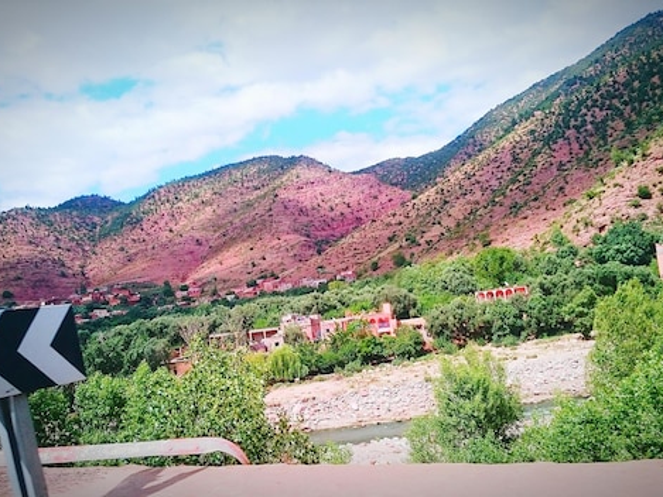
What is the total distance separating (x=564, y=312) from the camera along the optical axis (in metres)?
37.8

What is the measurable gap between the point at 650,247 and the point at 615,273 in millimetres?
7794

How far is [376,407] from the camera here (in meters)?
29.3

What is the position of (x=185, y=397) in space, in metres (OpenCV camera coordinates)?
(-2.34, 2.40, 9.13)

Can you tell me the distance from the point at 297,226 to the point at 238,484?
7393 centimetres

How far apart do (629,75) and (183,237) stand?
56682mm

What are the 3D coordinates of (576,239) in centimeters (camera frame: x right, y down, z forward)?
(2216, -83, 5119)

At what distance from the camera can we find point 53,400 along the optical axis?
15.4 m

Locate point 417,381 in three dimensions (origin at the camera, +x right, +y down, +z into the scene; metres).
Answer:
(4.82, 7.46, 31.59)

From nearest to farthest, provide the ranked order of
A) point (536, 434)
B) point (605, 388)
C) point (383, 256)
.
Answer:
point (536, 434) → point (605, 388) → point (383, 256)

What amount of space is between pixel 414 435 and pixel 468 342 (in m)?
21.2

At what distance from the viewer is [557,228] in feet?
173

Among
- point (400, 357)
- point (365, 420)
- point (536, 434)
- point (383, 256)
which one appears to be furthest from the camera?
point (383, 256)

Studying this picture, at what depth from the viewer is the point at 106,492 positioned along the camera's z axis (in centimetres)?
377

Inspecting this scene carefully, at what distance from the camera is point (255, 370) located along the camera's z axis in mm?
11303

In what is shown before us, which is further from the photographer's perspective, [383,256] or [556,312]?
[383,256]

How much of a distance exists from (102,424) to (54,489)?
566 inches

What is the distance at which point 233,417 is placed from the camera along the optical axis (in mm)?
8654

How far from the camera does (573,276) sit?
134 ft

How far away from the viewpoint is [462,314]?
127 feet

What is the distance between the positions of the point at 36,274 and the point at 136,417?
1974 inches

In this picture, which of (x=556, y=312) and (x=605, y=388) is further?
(x=556, y=312)

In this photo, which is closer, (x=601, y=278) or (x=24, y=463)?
(x=24, y=463)
